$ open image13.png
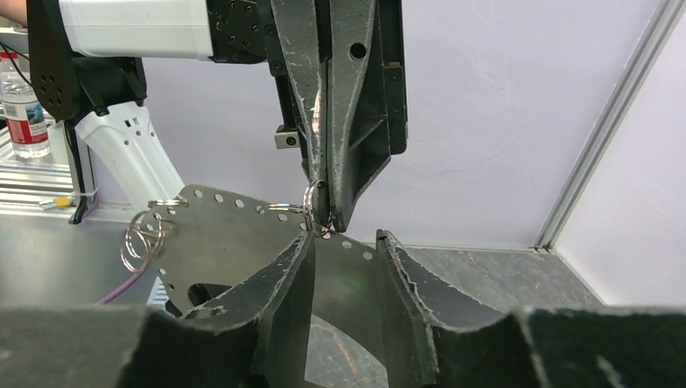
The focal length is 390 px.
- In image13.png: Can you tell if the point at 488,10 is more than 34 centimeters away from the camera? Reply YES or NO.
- YES
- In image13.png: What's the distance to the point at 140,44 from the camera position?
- 35.2 centimeters
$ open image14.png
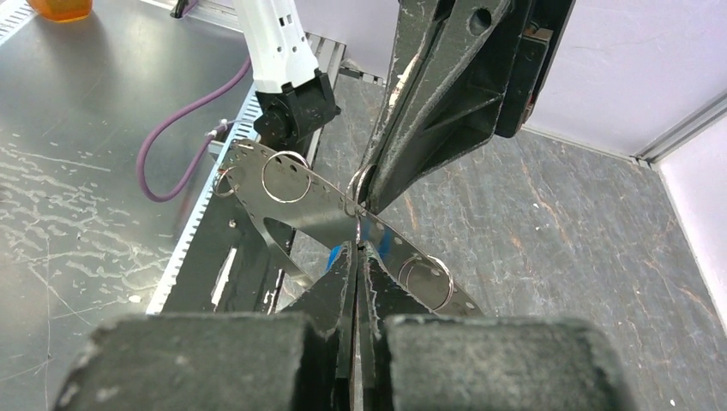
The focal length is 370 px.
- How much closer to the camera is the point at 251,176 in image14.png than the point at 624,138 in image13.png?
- 60.5 centimeters
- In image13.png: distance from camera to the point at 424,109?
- 74.9 centimeters
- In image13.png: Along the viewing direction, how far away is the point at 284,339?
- 8.7 centimeters
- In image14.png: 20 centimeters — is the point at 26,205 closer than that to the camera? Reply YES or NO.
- NO
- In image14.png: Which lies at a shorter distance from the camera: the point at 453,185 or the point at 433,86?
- The point at 433,86
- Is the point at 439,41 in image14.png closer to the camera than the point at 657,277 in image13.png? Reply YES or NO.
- YES
